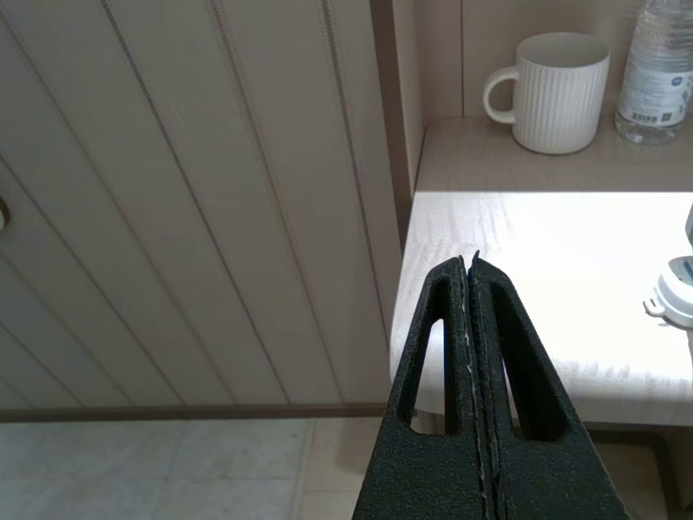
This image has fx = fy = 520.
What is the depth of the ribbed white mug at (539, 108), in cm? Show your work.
Physical size ≈ 12.1 cm
Edges: (532, 150), (554, 32)
Size in pixels = √((554 − 532)² + (150 − 32)²) = 120 px
Distance = focal length × physical size ÷ size in pixels = 520 × 12.1 ÷ 120 = 52.4 cm
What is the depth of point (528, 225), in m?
0.47
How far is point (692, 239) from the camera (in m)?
0.35
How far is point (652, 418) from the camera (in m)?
0.39
